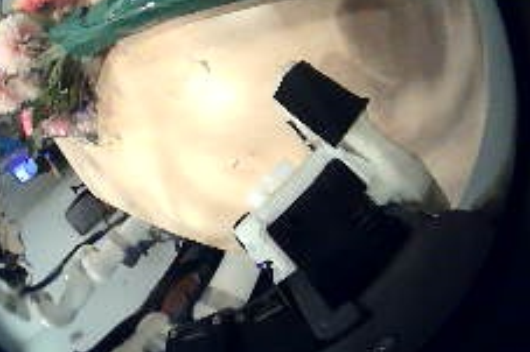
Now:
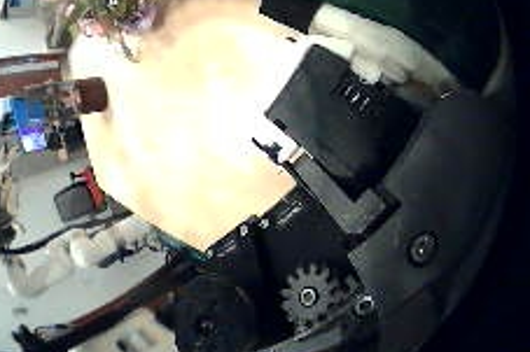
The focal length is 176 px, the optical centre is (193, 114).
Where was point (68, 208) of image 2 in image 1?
[83, 219]
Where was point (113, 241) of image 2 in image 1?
[119, 247]
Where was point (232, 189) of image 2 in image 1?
[194, 187]
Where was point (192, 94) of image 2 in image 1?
[117, 93]
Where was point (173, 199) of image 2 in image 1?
[150, 200]
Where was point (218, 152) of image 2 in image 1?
[164, 151]
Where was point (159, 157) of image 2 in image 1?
[121, 163]
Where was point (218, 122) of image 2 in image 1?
[150, 119]
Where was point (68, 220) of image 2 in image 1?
[86, 231]
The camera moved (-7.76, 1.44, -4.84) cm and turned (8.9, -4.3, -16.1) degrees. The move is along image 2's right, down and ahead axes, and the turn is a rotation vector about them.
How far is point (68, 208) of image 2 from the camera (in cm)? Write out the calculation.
Same point in image 1: (83, 219)
Lens distortion: too large to triangulate
Depth by eye ~ 178.5 cm
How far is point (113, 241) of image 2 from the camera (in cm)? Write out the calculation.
Same point in image 1: (119, 247)
Lens distortion: too large to triangulate
Depth by eye ~ 51.0 cm
